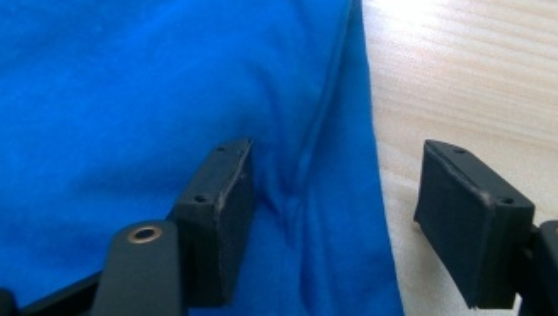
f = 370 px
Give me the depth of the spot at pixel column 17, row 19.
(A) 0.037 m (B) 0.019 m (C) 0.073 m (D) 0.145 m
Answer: (D)
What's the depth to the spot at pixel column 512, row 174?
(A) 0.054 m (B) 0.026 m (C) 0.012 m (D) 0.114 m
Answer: (D)
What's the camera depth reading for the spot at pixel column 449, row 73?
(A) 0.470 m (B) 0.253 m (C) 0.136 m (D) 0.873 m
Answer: (C)
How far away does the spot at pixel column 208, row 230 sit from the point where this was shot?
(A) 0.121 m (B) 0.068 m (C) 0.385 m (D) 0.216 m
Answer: (B)
